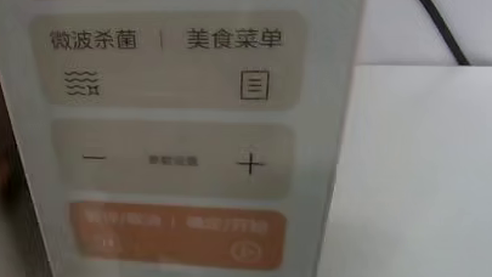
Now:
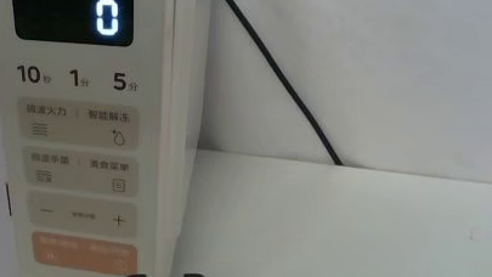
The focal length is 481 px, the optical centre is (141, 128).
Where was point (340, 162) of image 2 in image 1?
[467, 61]
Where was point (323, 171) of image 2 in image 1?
[450, 78]
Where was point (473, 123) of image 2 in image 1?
out of view
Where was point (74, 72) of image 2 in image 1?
out of view
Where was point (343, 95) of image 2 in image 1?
out of view
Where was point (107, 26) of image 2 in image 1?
out of view
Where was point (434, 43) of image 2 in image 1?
out of view
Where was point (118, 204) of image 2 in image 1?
[251, 129]
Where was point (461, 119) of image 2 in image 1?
out of view
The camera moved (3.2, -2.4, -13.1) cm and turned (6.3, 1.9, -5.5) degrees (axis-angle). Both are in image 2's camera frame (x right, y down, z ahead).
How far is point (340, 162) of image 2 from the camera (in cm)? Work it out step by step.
Match in image 1: (467, 61)
Lens distortion: too large to triangulate
Estimated depth: about 52.5 cm
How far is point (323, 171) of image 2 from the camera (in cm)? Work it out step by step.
Match in image 1: (450, 78)
Lens distortion: small
Corrected for the turn = (450, 78) rotated by (-6.3, -1.9, 5.5) degrees = (428, 160)
Disparity in x = 428 - 323 = 105 px
Pixels from centre = 428 - 141 = 287 px
Depth = (focal length * move right - pixels from centre * move ahead) / disparity = (481 * 3.2 - 287 * (-13.1)) / 105 = (1539.2 - (-3759.7)) / 105 = 5298.9 / 105 = 50.5 cm
